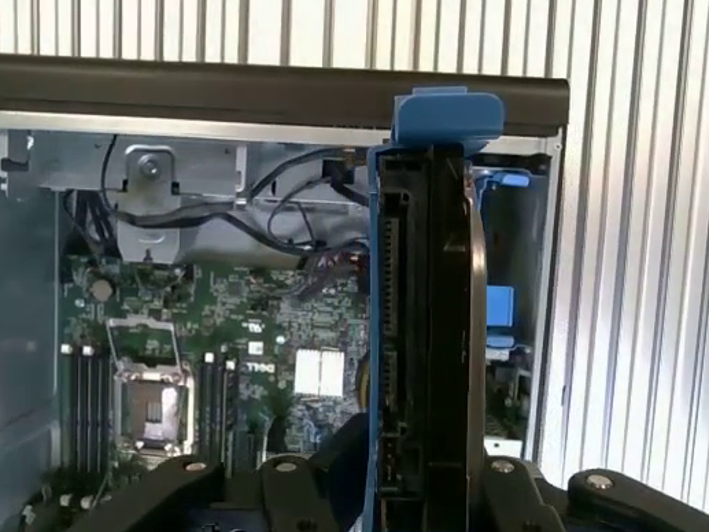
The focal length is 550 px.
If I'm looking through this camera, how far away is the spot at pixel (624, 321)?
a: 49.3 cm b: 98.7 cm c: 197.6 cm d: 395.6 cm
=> a
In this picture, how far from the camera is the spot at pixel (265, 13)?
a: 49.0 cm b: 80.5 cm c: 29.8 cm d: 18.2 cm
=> a
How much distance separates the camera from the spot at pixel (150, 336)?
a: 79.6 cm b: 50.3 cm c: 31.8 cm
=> b
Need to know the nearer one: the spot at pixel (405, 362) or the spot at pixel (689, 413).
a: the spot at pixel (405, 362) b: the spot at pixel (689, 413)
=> a
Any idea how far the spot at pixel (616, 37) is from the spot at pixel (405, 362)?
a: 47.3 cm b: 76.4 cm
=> a
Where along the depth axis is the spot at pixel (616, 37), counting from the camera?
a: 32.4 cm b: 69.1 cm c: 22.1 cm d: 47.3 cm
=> d
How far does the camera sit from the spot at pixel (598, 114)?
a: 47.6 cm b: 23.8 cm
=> a
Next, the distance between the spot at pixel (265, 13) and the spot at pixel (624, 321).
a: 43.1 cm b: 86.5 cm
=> a
